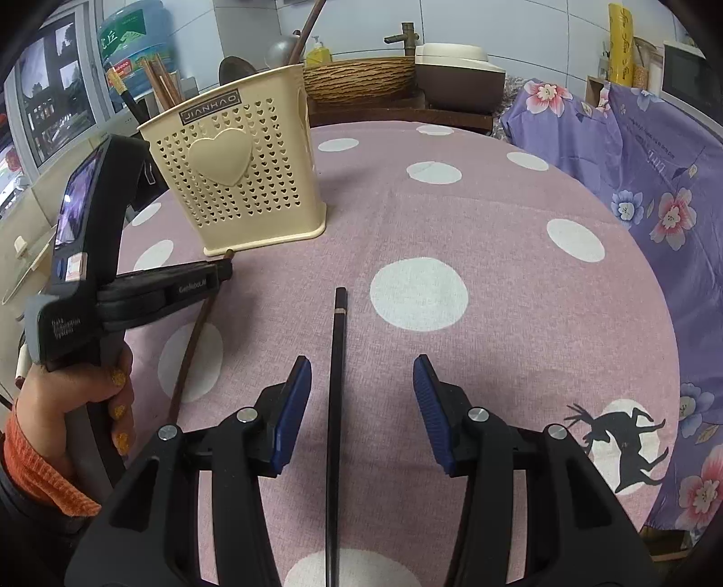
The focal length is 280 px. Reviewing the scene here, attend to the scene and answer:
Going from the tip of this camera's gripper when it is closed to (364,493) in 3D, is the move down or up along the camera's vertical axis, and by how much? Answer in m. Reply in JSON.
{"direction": "down", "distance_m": 0.065}

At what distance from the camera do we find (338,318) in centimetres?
18.5

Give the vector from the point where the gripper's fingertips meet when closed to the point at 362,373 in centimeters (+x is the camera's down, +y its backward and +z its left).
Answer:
(1.2, -3.0, 0.1)

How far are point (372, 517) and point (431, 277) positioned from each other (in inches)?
6.46

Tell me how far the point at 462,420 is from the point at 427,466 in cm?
6.5

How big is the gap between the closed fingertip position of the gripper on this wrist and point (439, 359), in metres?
0.055

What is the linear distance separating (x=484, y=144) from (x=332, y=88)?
1.604 ft

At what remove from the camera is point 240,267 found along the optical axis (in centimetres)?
23.6

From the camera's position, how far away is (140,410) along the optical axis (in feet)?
0.481

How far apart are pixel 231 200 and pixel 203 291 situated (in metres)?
0.117

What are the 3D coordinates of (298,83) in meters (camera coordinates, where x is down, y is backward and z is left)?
(-0.153, -0.159, 0.047)

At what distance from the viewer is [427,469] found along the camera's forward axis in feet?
0.387

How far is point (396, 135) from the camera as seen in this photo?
16.87 inches

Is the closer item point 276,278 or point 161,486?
point 161,486

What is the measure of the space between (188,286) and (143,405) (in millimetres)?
122

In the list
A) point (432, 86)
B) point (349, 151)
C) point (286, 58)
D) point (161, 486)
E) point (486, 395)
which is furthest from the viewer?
point (432, 86)

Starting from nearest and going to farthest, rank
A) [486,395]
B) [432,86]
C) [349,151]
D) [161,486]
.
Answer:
[161,486] < [486,395] < [349,151] < [432,86]

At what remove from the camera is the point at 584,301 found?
0.170 meters

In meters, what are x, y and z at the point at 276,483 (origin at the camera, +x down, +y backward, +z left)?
(0.103, -0.118, 0.046)

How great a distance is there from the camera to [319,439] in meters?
0.135

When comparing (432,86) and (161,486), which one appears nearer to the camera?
(161,486)

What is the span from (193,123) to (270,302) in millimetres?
155

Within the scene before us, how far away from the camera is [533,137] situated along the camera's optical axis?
0.496 m

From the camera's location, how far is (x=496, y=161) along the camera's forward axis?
1.105 feet

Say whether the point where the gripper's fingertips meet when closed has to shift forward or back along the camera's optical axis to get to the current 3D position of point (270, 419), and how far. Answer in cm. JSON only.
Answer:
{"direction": "back", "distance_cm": 5.2}

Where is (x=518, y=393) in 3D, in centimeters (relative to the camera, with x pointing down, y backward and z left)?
(5.9, -13.6, -9.1)

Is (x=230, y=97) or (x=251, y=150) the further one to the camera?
(x=251, y=150)
